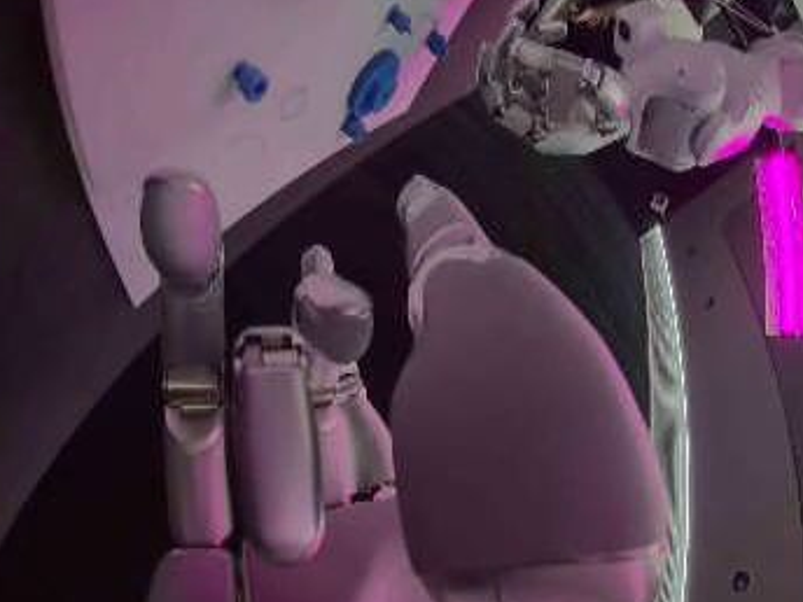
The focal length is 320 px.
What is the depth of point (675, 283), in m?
1.799
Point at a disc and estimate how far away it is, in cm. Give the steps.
Location: (376, 89)
Edge pixels: (361, 112), (391, 52)
Span in the image = √((391 - 361)² + (112 - 52)²) = 67 px
True span ≈ 5.2 cm
Depth = focal length × true span / span in the image = 320 × 5.2 / 67 = 24.8 cm
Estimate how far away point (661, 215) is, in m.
2.322
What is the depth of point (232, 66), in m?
0.116
